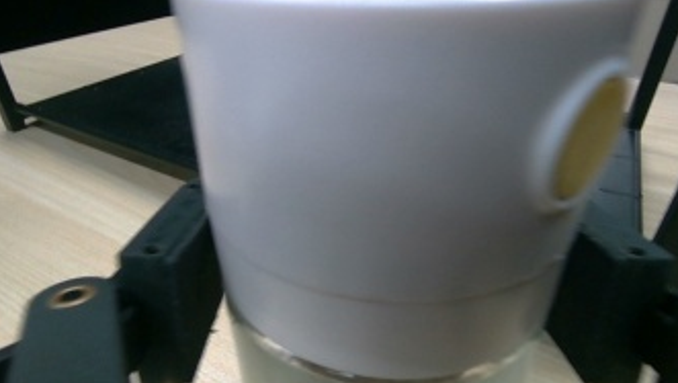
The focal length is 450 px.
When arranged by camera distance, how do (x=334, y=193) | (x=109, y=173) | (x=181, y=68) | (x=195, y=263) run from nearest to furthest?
(x=334, y=193), (x=195, y=263), (x=109, y=173), (x=181, y=68)

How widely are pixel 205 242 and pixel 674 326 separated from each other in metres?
0.073

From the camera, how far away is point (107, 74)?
1.323 feet

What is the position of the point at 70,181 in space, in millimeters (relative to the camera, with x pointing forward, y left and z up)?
(254, 156, 6)

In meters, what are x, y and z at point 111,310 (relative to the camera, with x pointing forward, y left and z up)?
(0.061, 0.031, -0.016)

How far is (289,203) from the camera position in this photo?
0.159ft

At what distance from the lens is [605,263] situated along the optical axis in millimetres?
68

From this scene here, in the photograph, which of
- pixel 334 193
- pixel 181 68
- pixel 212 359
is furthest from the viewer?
pixel 181 68

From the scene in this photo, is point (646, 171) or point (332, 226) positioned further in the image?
point (646, 171)

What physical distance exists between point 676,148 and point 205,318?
0.347 metres

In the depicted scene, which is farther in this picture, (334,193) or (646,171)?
(646,171)

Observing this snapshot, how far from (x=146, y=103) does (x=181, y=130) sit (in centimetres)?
5.9

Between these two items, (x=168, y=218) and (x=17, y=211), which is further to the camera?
(x=17, y=211)

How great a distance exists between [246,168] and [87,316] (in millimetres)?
32

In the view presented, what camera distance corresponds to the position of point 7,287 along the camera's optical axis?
0.184 m

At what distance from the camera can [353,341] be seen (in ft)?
0.183

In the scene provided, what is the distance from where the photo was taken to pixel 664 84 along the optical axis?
0.417 meters

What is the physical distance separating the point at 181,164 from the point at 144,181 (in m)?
0.030

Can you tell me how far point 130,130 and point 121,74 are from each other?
12.0 cm

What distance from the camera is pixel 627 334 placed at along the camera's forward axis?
7.1 centimetres

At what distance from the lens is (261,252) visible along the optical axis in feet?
0.181

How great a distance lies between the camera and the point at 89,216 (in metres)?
0.227

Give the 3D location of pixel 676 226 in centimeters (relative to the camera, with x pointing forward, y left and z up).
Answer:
(12.4, -9.3, -1.0)
